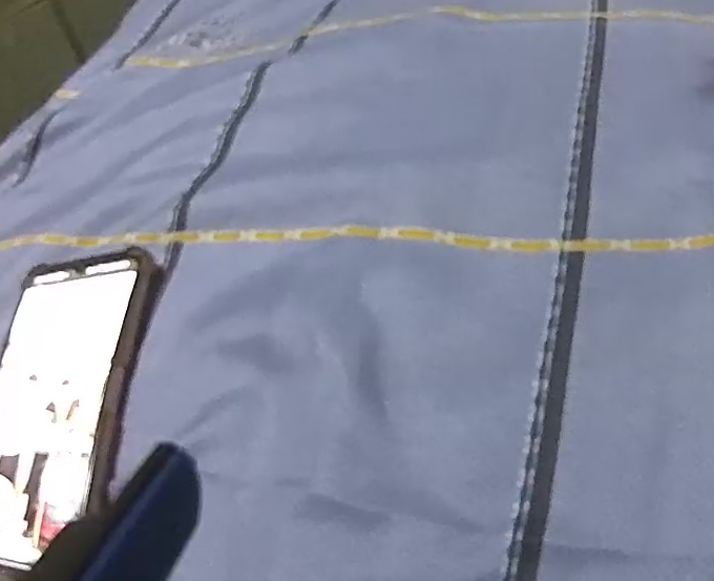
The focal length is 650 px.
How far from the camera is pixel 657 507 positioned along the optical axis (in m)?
0.151

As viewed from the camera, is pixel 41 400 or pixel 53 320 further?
pixel 53 320

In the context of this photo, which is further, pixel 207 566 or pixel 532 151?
pixel 532 151

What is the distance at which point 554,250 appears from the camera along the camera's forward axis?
0.210 metres

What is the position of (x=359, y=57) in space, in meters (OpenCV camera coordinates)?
(-0.001, -0.117, 0.313)

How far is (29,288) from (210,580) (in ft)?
0.549

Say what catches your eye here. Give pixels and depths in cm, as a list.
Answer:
- blue striped tablecloth (557,268): 20.5 cm
- lit phone (58,415): 22.6 cm

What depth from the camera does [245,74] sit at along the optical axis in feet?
1.089

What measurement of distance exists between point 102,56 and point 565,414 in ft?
1.331

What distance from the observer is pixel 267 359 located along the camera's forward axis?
0.713ft

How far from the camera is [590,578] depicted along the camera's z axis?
0.482 ft

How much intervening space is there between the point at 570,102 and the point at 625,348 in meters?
0.120

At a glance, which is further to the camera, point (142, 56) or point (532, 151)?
point (142, 56)

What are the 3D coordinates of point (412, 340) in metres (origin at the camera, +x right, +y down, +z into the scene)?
(0.017, 0.016, 0.205)

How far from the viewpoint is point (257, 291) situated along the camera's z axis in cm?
23.7

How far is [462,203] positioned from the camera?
0.768 ft

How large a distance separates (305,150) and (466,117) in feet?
0.232

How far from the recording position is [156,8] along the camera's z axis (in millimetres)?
455
